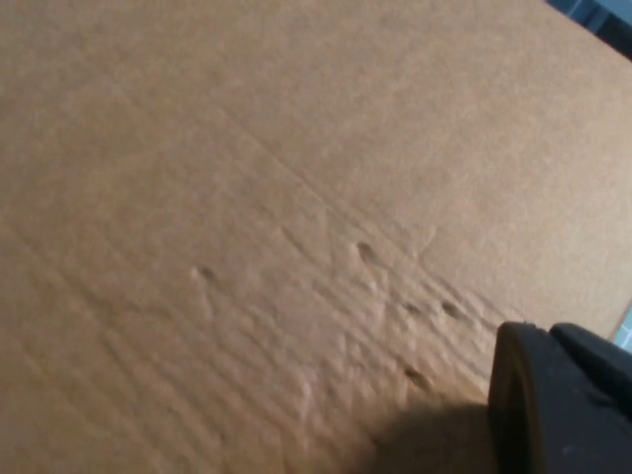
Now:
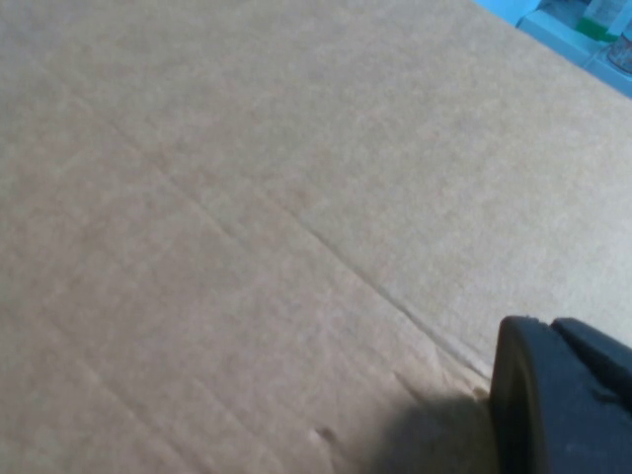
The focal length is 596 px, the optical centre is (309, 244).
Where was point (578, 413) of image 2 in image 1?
on the gripper
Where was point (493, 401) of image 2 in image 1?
on the gripper
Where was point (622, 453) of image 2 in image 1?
on the gripper
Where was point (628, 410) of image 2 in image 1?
on the gripper
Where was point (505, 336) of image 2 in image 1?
on the gripper
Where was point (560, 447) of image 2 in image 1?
on the gripper
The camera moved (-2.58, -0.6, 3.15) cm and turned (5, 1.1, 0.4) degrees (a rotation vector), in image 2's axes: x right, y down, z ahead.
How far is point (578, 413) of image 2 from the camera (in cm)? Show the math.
In image 1: it moves with the camera, so can't triangulate
Depth by eye ~ 8.3 cm
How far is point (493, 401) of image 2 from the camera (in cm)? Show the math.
In image 1: it moves with the camera, so can't triangulate
Depth by eye ~ 11.6 cm
